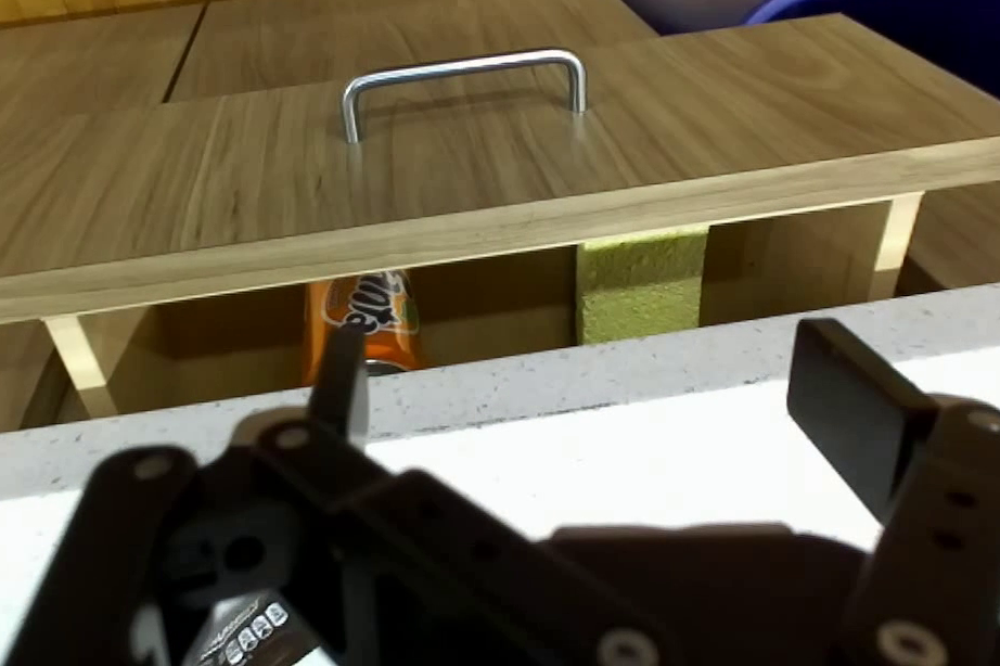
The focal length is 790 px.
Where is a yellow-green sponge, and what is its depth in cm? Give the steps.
Pixel: (637, 268)
Endpoints: (577, 294), (701, 276)
Span in the image = sqrt((701 - 577)^2 + (294 - 276)^2) = 125 px
Real span ≈ 6.9 cm
Depth = focal length * real span / span in the image = 790 * 6.9 / 125 = 43.6 cm
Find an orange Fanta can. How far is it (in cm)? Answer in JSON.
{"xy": [358, 301], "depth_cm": 36.7}
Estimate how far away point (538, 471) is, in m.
0.31
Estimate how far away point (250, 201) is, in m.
0.32
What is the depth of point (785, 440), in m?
0.31
